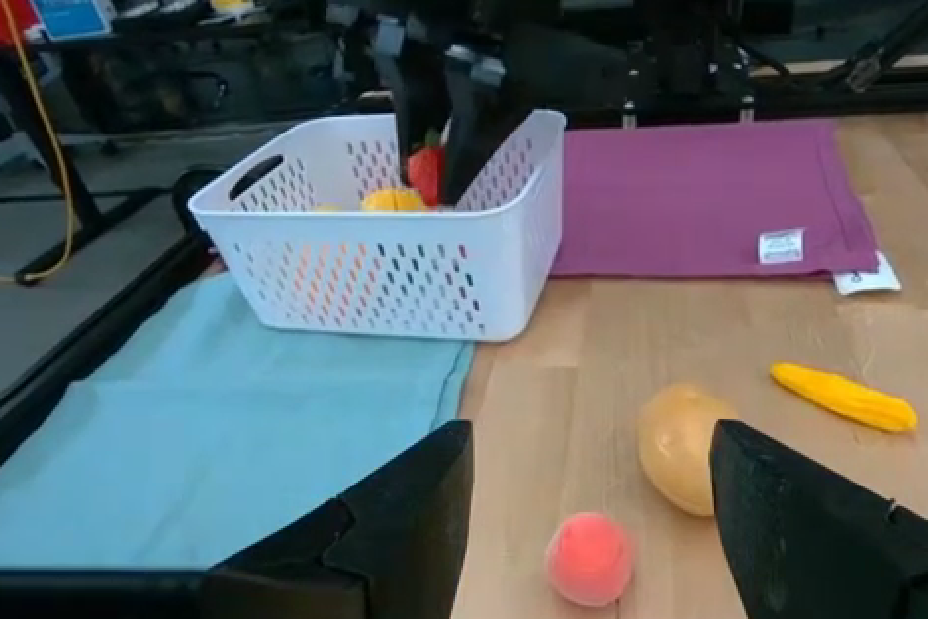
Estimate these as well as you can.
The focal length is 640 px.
Operator: How far must the jaws travel forward to reach the level of the small pink-red ball at (590, 558) in mm?
Robot: 82 mm
Operator: I'd like to know the vertical offset, gripper frame, from my fingers' line to the small pink-red ball at (590, 558). In mm, please.
Robot: down 89 mm
